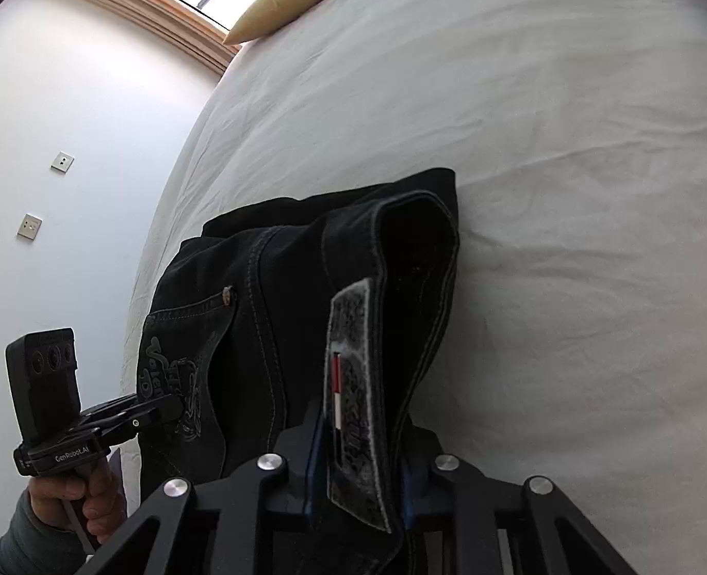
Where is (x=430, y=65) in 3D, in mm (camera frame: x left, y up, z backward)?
(-59, 172, -198)

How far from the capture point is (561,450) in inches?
3.29

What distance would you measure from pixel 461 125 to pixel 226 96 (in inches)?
22.18

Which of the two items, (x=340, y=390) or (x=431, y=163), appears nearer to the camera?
(x=340, y=390)

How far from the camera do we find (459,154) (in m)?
0.153

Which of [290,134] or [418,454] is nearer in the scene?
[418,454]

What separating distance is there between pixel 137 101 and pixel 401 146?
75.49 inches

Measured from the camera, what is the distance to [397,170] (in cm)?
17.4

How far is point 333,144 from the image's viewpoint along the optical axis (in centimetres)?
22.1

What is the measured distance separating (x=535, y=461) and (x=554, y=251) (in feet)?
0.264

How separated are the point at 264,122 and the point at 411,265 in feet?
0.982

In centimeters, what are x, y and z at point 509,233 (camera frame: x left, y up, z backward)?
(-6.6, 2.4, -12.4)

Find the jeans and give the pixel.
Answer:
[262, 283]

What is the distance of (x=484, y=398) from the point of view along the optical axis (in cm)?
10.9

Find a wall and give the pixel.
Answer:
[45,116]

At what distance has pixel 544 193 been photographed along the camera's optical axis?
0.119 meters

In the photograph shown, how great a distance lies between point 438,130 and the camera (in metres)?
0.167

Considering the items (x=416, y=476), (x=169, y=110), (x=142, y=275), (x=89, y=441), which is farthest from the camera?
(x=169, y=110)

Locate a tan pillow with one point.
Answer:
(287,3)

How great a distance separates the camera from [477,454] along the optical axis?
10.2 cm
